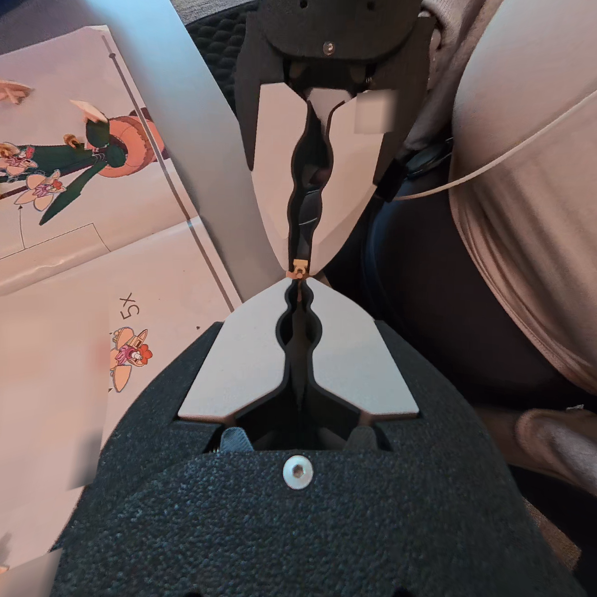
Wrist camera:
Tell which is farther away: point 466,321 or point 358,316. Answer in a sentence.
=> Point 466,321, it's more distant.
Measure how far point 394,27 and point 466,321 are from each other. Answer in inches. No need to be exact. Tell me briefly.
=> About 7 inches, straight-line.
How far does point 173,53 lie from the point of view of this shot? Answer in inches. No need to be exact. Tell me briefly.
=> Roughly 8 inches from the viewpoint.
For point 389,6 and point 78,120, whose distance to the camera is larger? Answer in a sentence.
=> I think point 78,120.
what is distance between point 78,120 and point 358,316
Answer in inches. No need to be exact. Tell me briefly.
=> Roughly 9 inches.
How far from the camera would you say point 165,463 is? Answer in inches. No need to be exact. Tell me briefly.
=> Maybe 2 inches.
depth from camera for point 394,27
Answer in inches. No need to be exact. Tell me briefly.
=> Maybe 4 inches.
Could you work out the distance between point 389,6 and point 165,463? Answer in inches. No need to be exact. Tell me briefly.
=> Close to 7 inches.
